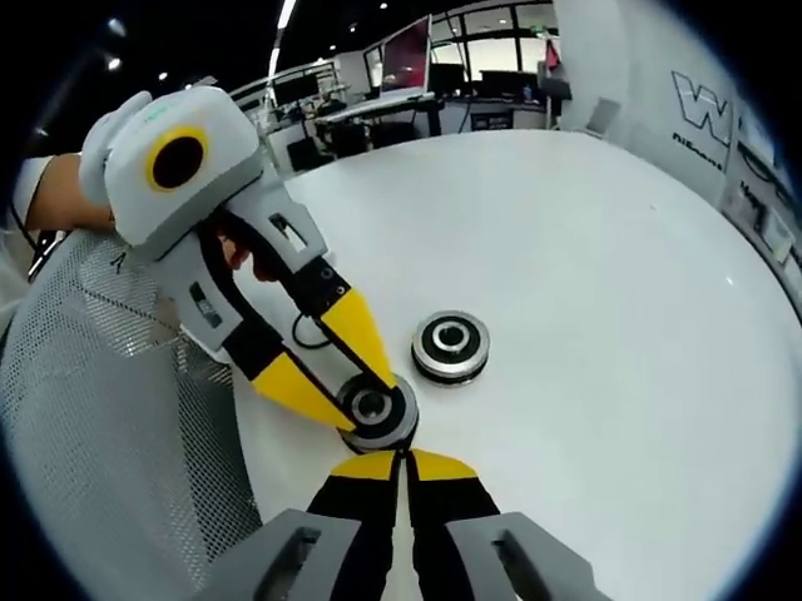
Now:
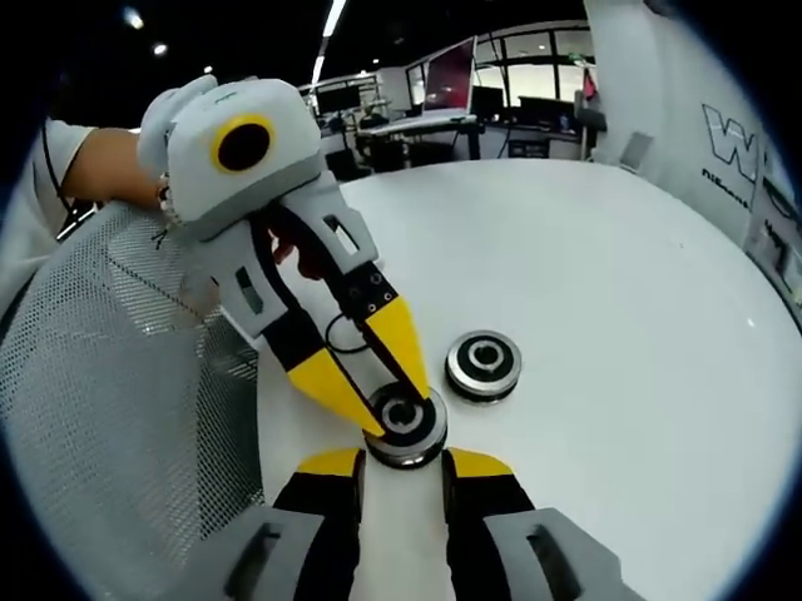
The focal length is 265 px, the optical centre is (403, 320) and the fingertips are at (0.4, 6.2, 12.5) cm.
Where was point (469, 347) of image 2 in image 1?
[433, 329]
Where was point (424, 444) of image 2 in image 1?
[396, 433]
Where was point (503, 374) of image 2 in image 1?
[470, 354]
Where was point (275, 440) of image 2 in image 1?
[258, 446]
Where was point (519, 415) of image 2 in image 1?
[488, 396]
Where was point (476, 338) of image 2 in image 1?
[440, 320]
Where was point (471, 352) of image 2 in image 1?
[436, 334]
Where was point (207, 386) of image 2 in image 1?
[187, 399]
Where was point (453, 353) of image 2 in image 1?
[417, 337]
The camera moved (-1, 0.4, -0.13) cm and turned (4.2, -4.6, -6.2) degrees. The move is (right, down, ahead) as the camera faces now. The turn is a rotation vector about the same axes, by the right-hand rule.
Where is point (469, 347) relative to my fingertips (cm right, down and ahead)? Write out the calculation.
In image 1: (433, 329)
Lens distortion: too large to triangulate
Depth by eye ≈ 14.7 cm
Right of the camera = (x - centre x) × depth / focal length = (469 - 403) × 14.7 / 265 = 3.7 cm
Down from the camera = (y - centre y) × depth / focal length = (347 - 320) × 14.7 / 265 = 1.5 cm
From the fingertips = (right, down, depth) - fingertips = (3.7, 1.5, 14.7) - (0.4, 6.2, 12.5) = (3.3, -4.7, 2.2) cm
Between the fingers? no
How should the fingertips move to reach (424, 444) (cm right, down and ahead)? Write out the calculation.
In image 1: (396, 433)
Lens distortion: too large to triangulate
Depth by eye ≈ 11.2 cm
Right of the camera ≈ 0.9 cm
Down from the camera ≈ 5.7 cm
From the fingertips = (right, down, depth) - fingertips = (0.9, 5.7, 11.2) - (0.4, 6.2, 12.5) = (0.5, -0.5, -1.3) cm
Between the fingers? yes
